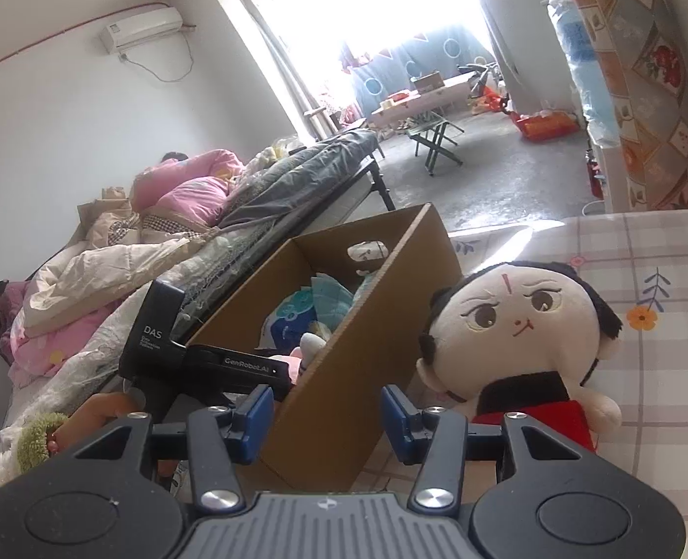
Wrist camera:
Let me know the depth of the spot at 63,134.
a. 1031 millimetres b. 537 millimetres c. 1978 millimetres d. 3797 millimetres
c.
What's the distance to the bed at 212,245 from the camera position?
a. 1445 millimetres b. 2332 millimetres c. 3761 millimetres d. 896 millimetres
d.
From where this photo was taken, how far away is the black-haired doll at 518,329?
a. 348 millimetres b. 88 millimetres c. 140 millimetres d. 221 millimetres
d.
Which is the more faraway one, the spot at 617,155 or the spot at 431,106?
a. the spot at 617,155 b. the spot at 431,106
b.
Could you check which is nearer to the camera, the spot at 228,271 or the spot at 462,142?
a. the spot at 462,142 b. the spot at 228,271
b.
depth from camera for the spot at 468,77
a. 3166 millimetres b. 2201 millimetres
b.
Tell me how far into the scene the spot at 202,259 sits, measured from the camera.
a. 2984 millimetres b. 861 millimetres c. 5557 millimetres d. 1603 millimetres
b.
